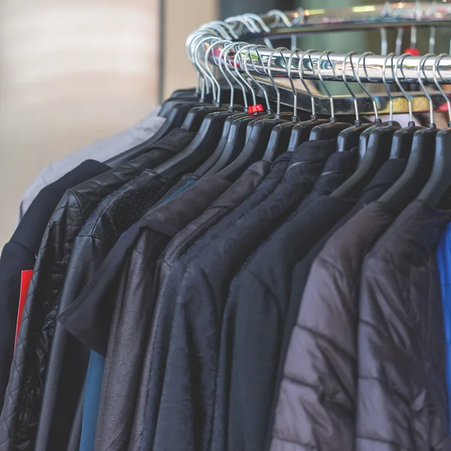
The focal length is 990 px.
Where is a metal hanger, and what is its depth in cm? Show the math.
Location: (416, 158)
Edges: (399, 211), (434, 55)
Size in the image = √((434 - 399)² + (211 - 55)²) = 160 px
Physical size ≈ 22.0 cm
Distance from the camera = focal length × physical size / size in the image = 990 × 22.0 / 160 = 136.1 cm
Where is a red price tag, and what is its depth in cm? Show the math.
Location: (22, 298)
Edges: (14, 350), (28, 270)
Size in the image = √((28 - 14)² + (350 - 270)²) = 81 px
Physical size ≈ 12.2 cm
Distance from the camera = focal length × physical size / size in the image = 990 × 12.2 / 81 = 149.1 cm
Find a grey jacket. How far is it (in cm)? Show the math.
Location: (93, 153)
Edges: (19, 206), (162, 117)
Size in the image = √((162 - 19)² + (206 - 117)²) = 168 px
Physical size ≈ 30.1 cm
Distance from the camera = focal length × physical size / size in the image = 990 × 30.1 / 168 = 177.4 cm
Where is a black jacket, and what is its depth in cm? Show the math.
Location: (163, 283)
Edges: (129, 448), (253, 164)
Size in the image = √((253 - 129)² + (448 - 164)²) = 310 px
Physical size ≈ 42.2 cm
Distance from the camera = focal length × physical size / size in the image = 990 × 42.2 / 310 = 134.8 cm
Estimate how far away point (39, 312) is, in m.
1.49
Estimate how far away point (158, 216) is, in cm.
134.1
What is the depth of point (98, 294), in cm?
131.8
